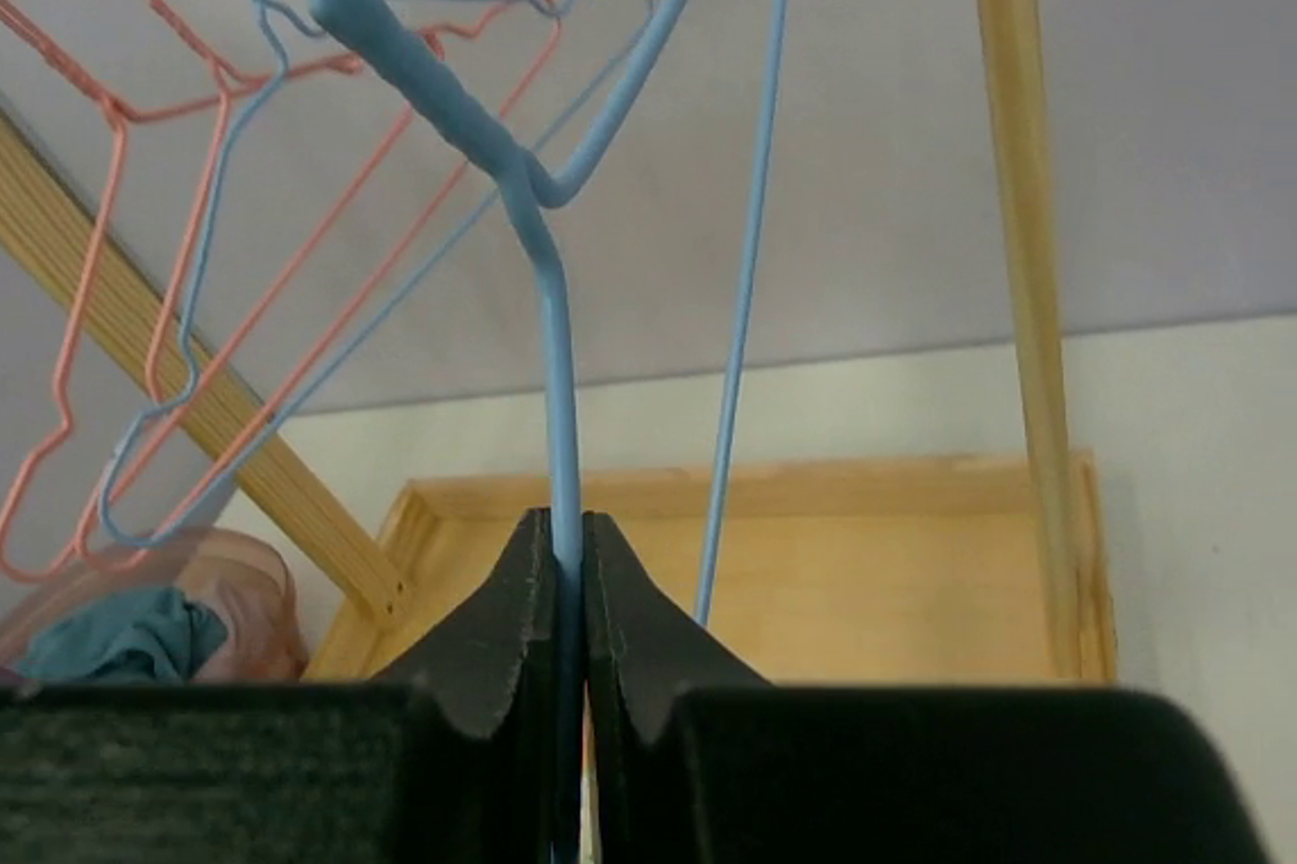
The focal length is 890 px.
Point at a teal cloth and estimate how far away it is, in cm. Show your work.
Position in the image: (146, 633)
Opposite edges: (37, 634), (225, 634)
Span in the image = 225 − 37 = 188 px
Physical span ≈ 14.9 cm
Depth = focal length × physical span / span in the image = 890 × 14.9 / 188 = 70.5 cm
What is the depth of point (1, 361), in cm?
85.6
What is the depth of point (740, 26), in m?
0.616
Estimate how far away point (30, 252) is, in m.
0.507
